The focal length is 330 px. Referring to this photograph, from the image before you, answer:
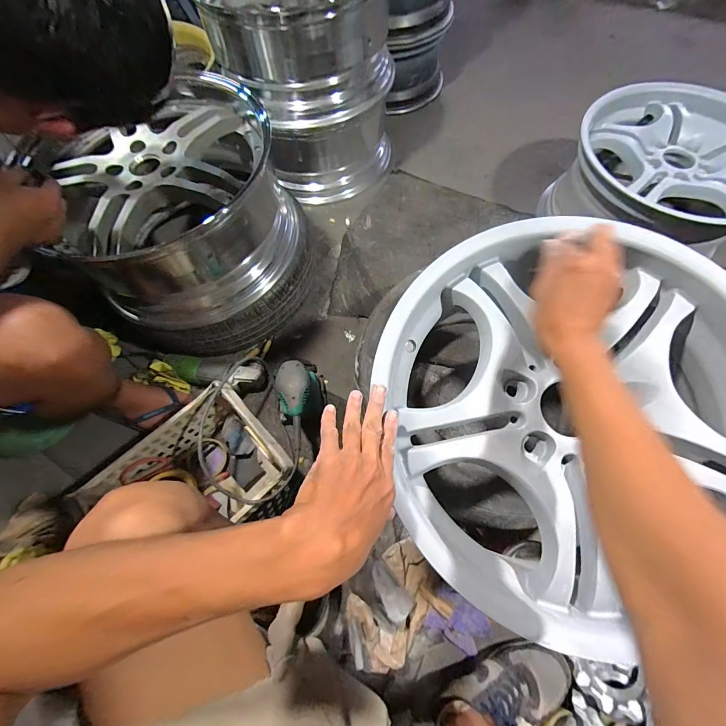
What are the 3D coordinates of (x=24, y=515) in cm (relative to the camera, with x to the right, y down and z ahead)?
(-71.8, 32.3, 70.4)

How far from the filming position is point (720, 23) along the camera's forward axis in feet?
4.395

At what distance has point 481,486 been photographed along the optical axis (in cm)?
53.6

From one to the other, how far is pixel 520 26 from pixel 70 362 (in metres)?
1.799

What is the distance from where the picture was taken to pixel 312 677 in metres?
0.380

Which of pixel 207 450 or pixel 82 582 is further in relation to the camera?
pixel 207 450

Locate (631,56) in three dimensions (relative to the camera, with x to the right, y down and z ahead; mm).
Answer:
(995, -1137, 1231)

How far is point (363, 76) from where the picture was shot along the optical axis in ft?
2.874

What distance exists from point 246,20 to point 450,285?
0.802 m

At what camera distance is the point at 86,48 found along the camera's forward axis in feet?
1.113

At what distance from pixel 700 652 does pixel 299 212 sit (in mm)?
920

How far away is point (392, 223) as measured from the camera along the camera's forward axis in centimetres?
100.9

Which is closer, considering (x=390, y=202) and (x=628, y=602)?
(x=628, y=602)

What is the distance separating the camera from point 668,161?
2.519 feet

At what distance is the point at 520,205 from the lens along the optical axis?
1013mm

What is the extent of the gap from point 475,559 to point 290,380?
1.518 ft

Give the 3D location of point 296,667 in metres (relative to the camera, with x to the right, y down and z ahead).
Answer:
(-0.076, 0.349, 0.380)

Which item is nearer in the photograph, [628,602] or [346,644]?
[628,602]

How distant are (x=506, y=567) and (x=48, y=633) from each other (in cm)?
39.2

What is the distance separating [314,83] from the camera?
2.848ft

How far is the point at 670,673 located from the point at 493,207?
108.7cm

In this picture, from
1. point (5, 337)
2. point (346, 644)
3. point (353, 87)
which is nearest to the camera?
point (5, 337)

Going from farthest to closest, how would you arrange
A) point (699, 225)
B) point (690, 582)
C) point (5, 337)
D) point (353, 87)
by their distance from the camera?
point (353, 87), point (699, 225), point (5, 337), point (690, 582)
